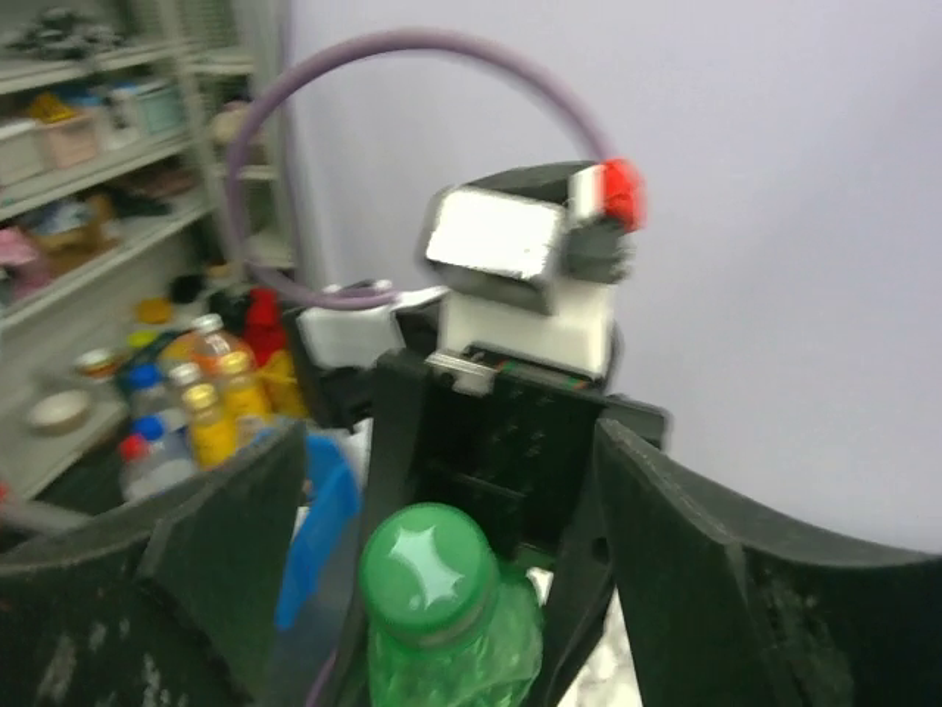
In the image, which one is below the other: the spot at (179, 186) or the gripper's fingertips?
the gripper's fingertips
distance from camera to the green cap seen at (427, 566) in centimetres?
12 centimeters
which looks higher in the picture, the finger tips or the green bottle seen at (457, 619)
the finger tips
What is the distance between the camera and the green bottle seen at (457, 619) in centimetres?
12 centimeters
